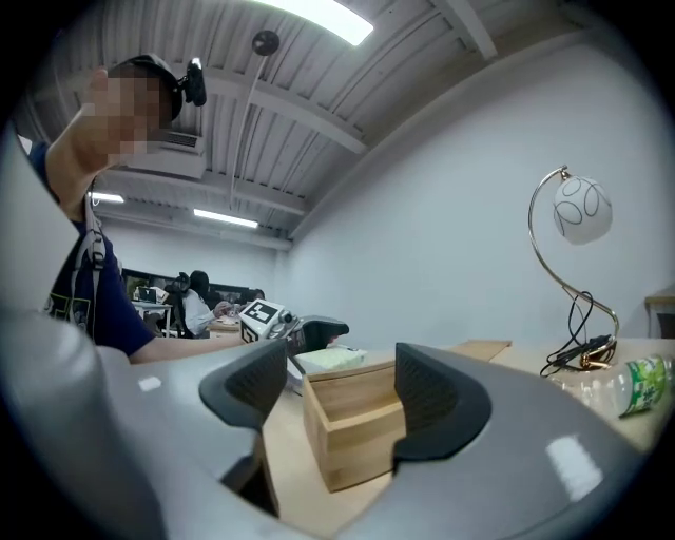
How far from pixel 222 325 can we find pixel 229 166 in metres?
2.657

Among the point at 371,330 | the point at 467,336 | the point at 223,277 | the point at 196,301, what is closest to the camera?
the point at 467,336

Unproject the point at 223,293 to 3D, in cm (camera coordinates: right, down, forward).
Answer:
(-279.0, 65.5, 332.5)

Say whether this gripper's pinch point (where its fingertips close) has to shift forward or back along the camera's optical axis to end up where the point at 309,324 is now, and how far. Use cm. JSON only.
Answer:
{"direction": "forward", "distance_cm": 21.1}

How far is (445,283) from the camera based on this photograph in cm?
102.2

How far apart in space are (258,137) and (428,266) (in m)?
2.654

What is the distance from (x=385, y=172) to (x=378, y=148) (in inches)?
14.53

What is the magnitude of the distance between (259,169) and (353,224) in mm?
1954

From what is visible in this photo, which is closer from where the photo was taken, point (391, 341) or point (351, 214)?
point (391, 341)

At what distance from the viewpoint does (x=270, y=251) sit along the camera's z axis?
14.099ft

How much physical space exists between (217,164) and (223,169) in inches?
5.50

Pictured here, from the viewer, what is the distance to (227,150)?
182.4cm

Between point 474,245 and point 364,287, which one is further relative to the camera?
point 364,287

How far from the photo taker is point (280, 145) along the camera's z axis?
191.8 cm

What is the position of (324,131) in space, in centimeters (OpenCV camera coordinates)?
(-16.8, -160.7, 154.7)

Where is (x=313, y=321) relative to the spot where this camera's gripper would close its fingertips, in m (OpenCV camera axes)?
(-0.045, 0.062, 0.216)

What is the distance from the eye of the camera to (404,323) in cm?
124.7

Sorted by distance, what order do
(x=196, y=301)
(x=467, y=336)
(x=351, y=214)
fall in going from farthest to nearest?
(x=351, y=214) → (x=196, y=301) → (x=467, y=336)

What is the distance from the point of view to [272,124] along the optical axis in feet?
5.206

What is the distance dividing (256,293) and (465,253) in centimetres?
242.9

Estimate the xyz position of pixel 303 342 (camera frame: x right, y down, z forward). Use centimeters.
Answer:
(-7.2, 15.5, 30.4)

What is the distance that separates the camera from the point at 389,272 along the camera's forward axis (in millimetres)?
1451

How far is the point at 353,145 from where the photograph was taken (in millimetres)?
1727

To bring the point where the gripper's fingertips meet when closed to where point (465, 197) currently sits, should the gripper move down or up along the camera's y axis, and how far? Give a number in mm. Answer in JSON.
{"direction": "up", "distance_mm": 558}

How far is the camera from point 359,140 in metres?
1.693

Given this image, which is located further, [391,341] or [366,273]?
[366,273]

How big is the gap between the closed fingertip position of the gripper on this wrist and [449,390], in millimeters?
80
